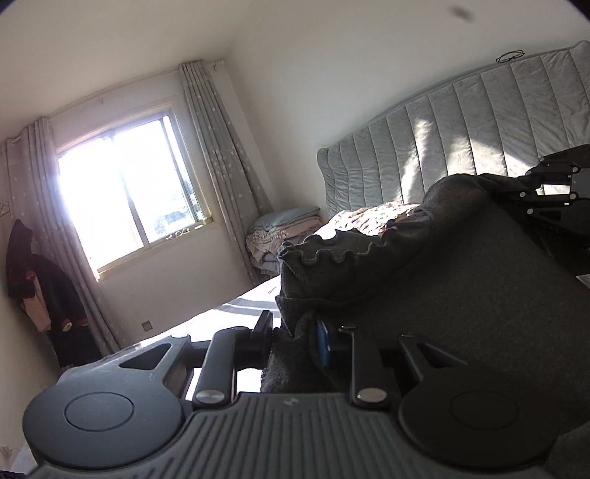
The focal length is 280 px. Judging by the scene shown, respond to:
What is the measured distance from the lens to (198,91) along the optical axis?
2342 millimetres

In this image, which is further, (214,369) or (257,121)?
(257,121)

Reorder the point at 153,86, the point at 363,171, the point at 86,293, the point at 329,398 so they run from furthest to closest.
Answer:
the point at 153,86
the point at 86,293
the point at 363,171
the point at 329,398

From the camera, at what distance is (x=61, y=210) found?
1783mm

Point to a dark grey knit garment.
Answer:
(443, 287)

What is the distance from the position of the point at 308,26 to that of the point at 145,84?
1.801m

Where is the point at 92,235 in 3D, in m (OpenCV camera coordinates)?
(-1.845, -0.126, 2.067)

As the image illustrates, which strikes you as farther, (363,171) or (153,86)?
(153,86)

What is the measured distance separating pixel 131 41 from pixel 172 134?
1129mm

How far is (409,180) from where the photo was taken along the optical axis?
1231 millimetres

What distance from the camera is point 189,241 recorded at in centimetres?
241.7

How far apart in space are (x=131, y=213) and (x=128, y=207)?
6.4 cm

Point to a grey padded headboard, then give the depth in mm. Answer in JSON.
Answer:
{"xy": [461, 122], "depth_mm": 873}

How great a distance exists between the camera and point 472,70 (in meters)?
0.750

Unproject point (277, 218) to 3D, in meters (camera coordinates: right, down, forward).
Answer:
(-0.104, -0.261, 2.314)

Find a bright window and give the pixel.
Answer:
(125,184)

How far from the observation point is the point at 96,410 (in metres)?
0.046

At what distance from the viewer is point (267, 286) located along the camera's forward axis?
1581mm

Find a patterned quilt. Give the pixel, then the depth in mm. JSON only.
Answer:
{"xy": [372, 217], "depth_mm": 1063}

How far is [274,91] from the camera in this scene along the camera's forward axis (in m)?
2.084

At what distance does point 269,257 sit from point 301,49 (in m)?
1.686
